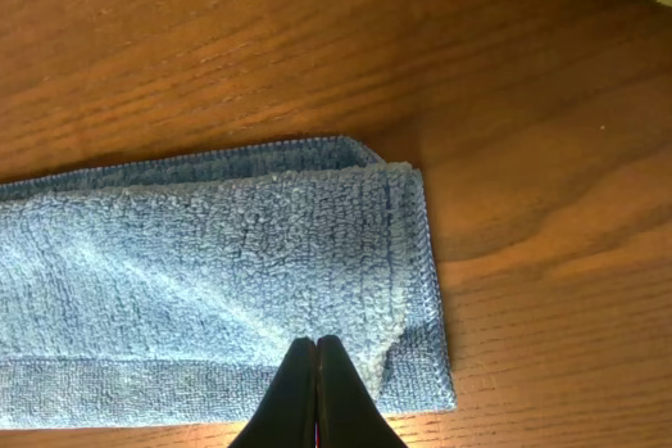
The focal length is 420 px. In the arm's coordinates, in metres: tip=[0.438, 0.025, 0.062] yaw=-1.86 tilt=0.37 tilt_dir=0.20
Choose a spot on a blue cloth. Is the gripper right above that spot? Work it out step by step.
Blue cloth: pixel (118, 286)
Spot straight below the gripper: (334, 306)
Error right in the image ≈ -0.085 m
Error up in the image ≈ 0.001 m
Image right, in the arm's axes = (cos(yaw), sin(yaw)) = (cos(-1.86), sin(-1.86)) = (-0.285, -0.958)
Image up, in the arm's axes = (-sin(yaw), cos(yaw)) = (0.958, -0.285)
Move = error right × image right + error up × image up = -0.085 × (-0.285, -0.958) + 0.001 × (0.958, -0.285) = (0.025, 0.081) m
New position = tip + move = (0.438, 0.025) + (0.025, 0.081) = (0.463, 0.106) m
Distance to move = √(0.025² + 0.081²) = 0.085 m
Lined up (within 0.02 m)? 0.085 ≥ 0.02, so no
